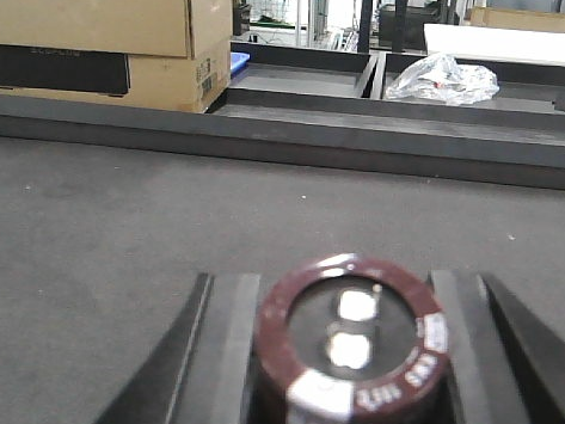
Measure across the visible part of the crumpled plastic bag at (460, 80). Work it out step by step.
Physical span ≈ 28.0 cm
Opposite edges: (399, 74), (497, 84)
Apparent span = sqrt((497 - 399)^2 + (84 - 74)^2) = 99 px
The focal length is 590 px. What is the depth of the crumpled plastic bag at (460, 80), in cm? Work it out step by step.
Depth = focal length * physical span / apparent span = 590 * 28.0 / 99 = 166.9 cm
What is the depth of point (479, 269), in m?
0.741
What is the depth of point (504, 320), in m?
0.095
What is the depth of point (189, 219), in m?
0.817
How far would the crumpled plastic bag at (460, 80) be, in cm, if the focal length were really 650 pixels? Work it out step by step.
Depth = focal length * physical span / apparent span = 650 * 28.0 / 99 = 183.8 cm
